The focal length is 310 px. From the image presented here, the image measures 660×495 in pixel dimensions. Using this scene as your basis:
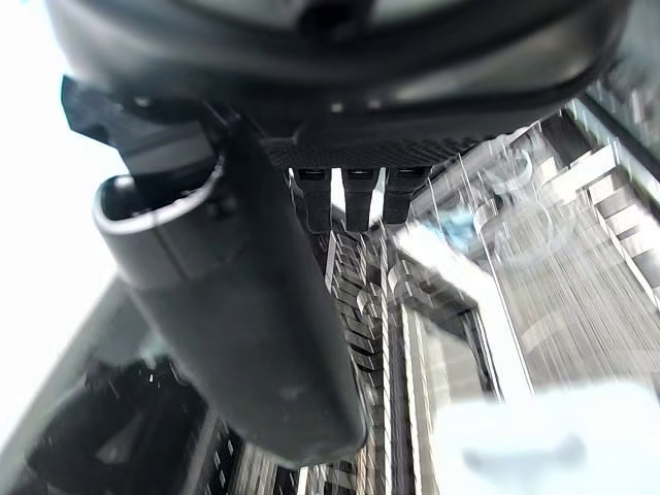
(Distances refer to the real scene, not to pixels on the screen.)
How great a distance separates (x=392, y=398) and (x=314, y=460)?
13.39 inches

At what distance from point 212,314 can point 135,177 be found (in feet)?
0.083

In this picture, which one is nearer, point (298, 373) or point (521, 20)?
point (521, 20)

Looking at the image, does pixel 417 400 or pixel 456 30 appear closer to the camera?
pixel 456 30

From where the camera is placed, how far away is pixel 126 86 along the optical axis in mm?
45

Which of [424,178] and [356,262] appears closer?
[424,178]

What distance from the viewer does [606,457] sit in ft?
0.450

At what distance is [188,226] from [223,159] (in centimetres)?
1.2

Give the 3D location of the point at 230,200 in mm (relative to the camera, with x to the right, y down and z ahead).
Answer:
(-16, -8, 48)

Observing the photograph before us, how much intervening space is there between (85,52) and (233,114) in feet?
0.067

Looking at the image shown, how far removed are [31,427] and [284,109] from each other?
25.3 centimetres

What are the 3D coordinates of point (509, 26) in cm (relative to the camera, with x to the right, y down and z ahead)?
(2.4, -3.0, 4.1)

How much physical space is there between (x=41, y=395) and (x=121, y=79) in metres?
0.241

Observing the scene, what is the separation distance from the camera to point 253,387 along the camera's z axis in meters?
0.063

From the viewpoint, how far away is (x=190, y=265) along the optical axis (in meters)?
0.049

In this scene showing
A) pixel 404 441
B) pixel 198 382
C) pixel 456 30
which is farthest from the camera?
pixel 404 441

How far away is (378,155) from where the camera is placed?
0.075 meters

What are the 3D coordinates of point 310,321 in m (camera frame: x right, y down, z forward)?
(-0.004, 0.014, 0.063)

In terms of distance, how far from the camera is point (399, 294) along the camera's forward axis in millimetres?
502

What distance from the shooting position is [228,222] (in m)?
0.048

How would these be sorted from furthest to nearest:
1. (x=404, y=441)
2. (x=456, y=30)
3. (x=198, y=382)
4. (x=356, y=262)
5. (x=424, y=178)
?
(x=356, y=262) → (x=404, y=441) → (x=424, y=178) → (x=198, y=382) → (x=456, y=30)

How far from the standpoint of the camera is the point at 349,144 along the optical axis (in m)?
0.063

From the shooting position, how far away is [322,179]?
12.1cm
